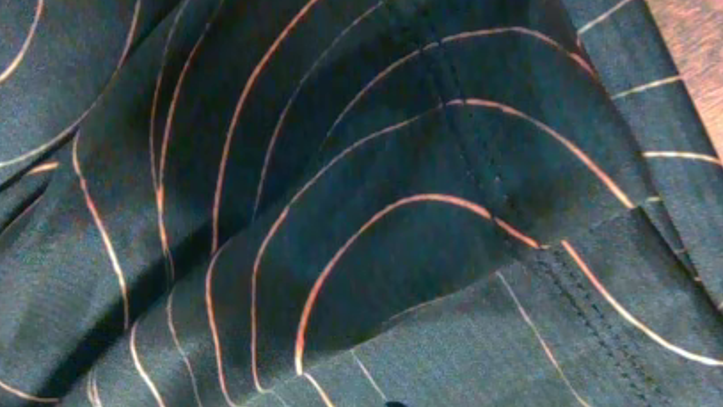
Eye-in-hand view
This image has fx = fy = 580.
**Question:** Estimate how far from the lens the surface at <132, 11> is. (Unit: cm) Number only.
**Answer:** 10.0

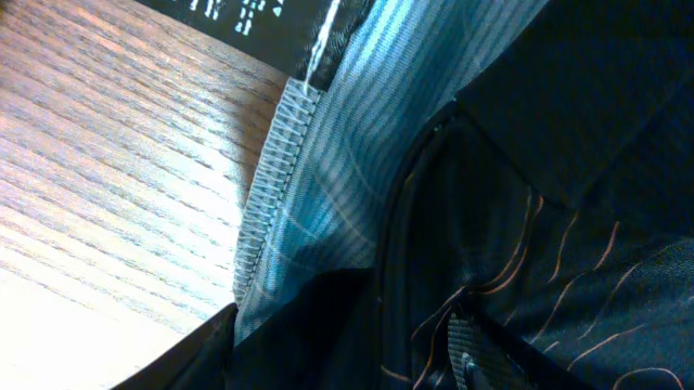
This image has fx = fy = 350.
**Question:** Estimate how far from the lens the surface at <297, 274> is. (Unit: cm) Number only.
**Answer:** 8.9

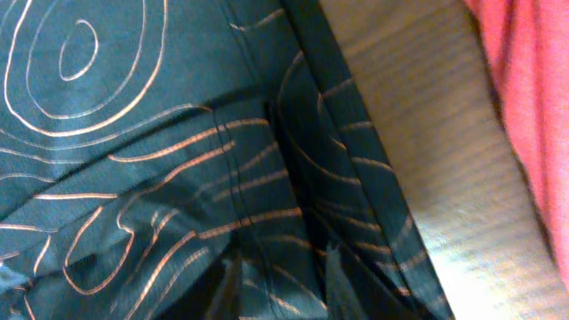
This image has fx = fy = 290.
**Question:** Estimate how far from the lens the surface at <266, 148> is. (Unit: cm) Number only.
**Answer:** 10.3

